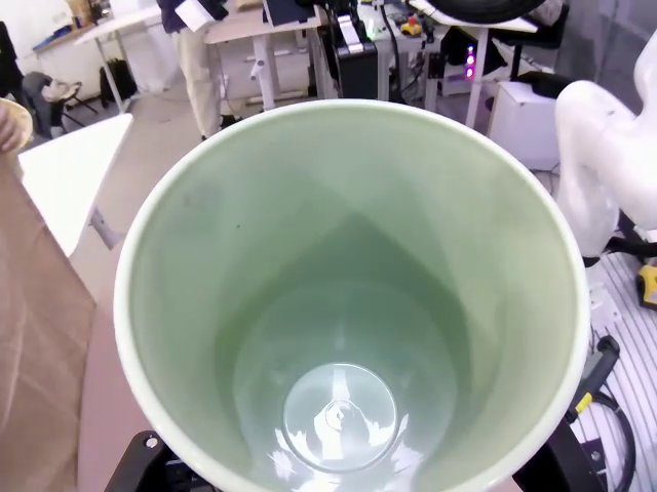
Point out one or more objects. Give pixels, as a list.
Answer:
- cup (349, 309)

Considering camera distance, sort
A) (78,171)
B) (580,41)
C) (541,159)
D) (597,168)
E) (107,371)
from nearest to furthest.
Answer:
(597,168)
(107,371)
(78,171)
(541,159)
(580,41)

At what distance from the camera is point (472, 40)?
205.4cm

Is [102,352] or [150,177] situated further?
[150,177]

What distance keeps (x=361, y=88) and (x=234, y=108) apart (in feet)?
8.806

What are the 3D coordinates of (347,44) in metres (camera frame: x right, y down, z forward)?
(0.014, -0.147, 0.235)

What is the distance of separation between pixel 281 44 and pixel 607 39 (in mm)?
3292

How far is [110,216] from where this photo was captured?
202.3 centimetres

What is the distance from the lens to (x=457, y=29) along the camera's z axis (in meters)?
2.021

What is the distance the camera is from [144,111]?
2.885 metres

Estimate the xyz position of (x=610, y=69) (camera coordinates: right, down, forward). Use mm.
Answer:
(2373, -1537, 2198)

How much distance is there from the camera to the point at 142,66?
288.3 centimetres

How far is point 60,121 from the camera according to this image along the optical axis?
98.48 inches

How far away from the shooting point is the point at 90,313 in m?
0.505

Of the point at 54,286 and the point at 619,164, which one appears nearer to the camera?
the point at 619,164

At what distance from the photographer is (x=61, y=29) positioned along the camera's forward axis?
2.534 m

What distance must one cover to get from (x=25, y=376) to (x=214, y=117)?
2.234m

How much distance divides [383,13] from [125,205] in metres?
1.857
